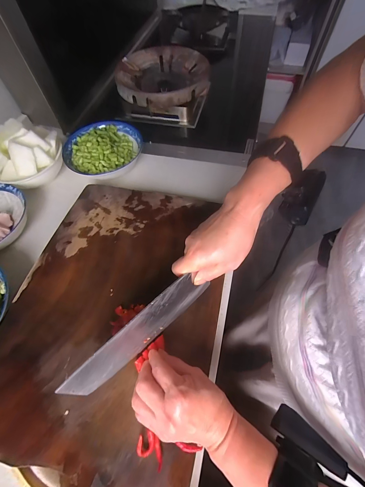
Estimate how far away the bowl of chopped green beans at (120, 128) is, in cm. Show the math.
Edge pixels: (62, 151), (141, 151)
True size ~ 18.3 cm
Apparent size = 141 - 62 = 79 px
Focal length ~ 230 px
Depth = focal length * true size / apparent size = 230 * 18.3 / 79 = 53.3 cm
